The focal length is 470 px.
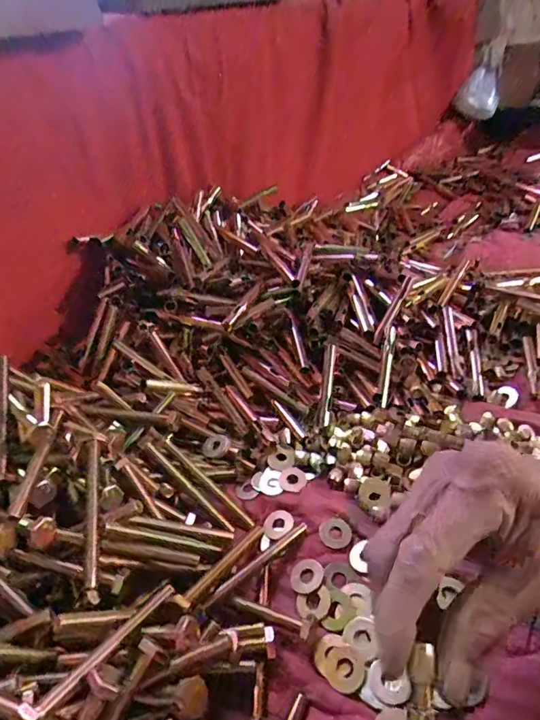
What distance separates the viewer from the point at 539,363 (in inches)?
18.37

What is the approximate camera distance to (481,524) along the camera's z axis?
190 millimetres

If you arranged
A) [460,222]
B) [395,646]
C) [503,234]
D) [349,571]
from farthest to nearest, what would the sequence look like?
[460,222] → [503,234] → [349,571] → [395,646]

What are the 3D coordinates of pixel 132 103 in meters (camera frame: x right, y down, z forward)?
(-0.149, -0.279, 0.511)

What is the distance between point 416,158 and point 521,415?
72.8cm

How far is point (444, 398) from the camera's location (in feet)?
1.457

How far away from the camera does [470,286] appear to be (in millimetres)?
538

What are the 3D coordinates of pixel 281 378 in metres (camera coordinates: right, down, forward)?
(0.012, 0.018, 0.462)

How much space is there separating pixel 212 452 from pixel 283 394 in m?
0.090

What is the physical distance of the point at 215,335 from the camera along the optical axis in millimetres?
479

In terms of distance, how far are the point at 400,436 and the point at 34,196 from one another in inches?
17.08

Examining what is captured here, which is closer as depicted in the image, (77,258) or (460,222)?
(77,258)

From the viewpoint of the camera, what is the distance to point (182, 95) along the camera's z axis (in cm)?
54.7

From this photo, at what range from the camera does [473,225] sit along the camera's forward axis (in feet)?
2.419

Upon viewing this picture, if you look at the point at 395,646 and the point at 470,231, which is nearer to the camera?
the point at 395,646

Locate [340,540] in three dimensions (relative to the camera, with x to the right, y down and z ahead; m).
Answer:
(0.052, 0.134, 0.349)

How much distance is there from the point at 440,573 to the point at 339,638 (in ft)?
0.473

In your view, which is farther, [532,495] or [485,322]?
[485,322]

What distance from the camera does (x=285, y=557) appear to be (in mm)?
350

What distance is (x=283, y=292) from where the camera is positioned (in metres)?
0.499

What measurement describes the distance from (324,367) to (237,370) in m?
0.088

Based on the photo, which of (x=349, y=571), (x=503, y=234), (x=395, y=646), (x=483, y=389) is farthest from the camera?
(x=503, y=234)

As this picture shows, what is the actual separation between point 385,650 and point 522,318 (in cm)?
41.6
